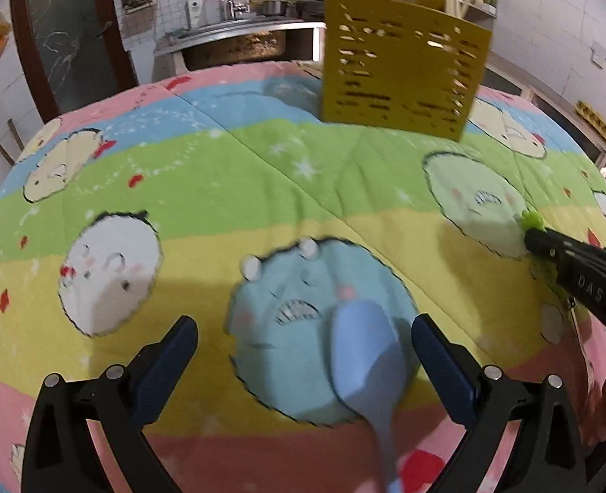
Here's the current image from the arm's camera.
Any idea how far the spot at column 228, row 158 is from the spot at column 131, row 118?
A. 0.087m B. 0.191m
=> B
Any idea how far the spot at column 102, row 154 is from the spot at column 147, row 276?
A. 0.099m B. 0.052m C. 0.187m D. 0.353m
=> C
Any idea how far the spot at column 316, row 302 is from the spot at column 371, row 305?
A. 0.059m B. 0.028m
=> B
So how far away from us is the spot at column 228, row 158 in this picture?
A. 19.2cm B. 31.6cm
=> A
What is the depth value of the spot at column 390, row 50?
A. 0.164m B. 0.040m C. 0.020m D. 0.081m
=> A
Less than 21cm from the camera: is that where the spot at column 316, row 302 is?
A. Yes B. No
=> A
